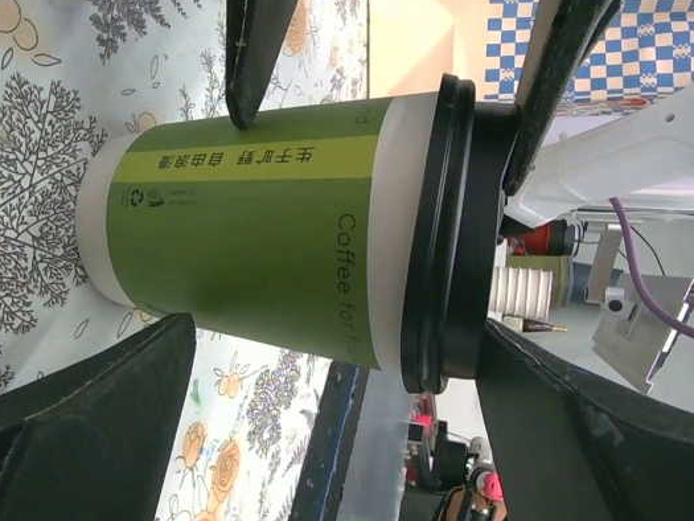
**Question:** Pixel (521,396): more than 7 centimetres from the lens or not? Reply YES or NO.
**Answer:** YES

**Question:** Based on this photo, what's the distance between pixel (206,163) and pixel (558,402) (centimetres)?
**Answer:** approximately 10.1 centimetres

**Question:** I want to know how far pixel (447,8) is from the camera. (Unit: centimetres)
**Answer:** approximately 44.3 centimetres

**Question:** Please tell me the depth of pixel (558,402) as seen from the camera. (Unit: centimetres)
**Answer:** approximately 8.9 centimetres

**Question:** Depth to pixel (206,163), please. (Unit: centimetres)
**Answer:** approximately 13.6 centimetres

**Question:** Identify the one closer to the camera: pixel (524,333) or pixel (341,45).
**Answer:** pixel (341,45)

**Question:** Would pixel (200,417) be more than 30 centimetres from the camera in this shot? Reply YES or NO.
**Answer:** NO

